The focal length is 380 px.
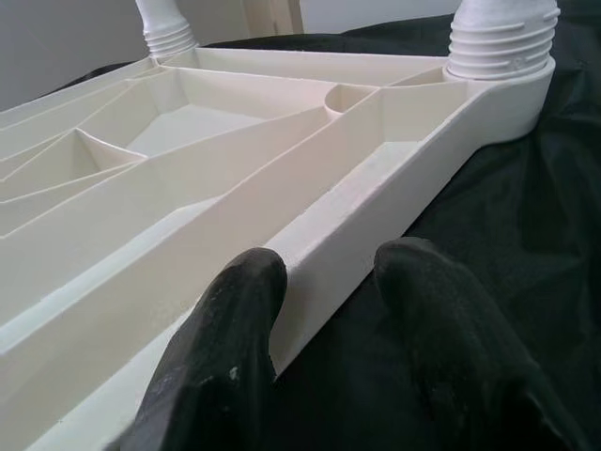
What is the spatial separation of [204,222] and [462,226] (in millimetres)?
95

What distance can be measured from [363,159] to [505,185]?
6.3 cm

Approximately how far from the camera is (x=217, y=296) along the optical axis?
7.2 cm

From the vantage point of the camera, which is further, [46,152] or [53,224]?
[46,152]

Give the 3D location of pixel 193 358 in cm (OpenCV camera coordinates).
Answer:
(-1.7, 2.2, 6.0)

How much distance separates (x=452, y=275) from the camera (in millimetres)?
72

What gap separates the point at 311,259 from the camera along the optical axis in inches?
4.24

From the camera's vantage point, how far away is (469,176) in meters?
0.169

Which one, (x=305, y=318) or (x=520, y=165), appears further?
(x=520, y=165)

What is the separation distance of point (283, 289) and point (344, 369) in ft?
0.101

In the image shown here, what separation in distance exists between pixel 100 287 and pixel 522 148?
0.600 feet

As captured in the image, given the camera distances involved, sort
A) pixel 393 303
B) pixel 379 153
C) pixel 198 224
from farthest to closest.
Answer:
pixel 379 153
pixel 198 224
pixel 393 303

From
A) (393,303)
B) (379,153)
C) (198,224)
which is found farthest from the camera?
(379,153)

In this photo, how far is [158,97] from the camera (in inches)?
11.62

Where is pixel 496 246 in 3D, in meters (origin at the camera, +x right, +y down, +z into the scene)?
(0.069, 0.009, 0.133)

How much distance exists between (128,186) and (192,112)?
14.8cm

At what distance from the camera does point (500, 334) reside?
6.1 centimetres

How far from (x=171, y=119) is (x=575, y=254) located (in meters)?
0.267

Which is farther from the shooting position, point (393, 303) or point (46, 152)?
point (46, 152)

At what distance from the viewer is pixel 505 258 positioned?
0.127 meters

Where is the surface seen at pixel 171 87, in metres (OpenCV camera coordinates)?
(-0.103, -0.106, 0.301)

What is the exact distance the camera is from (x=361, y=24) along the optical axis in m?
0.435

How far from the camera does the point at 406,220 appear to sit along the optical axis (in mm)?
139
